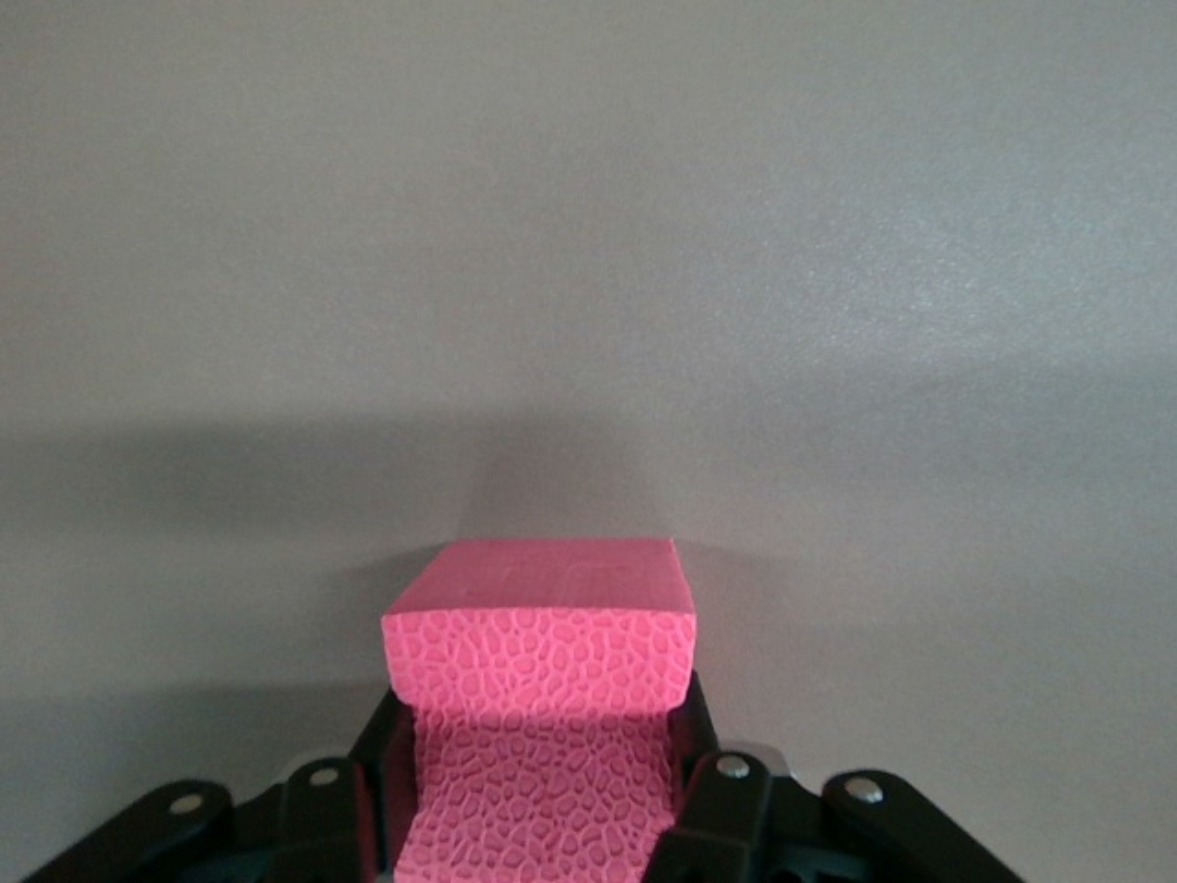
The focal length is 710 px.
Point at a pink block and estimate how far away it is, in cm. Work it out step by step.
Pixel: (541, 653)
Endpoints: (416, 710), (666, 710)
Span in the image = 666 - 416 = 250 px
Physical span ≈ 4.9 cm
Distance = focal length · physical span / span in the image = 710 · 4.9 / 250 = 13.9 cm
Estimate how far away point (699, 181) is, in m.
0.185
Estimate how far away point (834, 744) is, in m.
0.196
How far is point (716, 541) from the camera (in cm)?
19.3
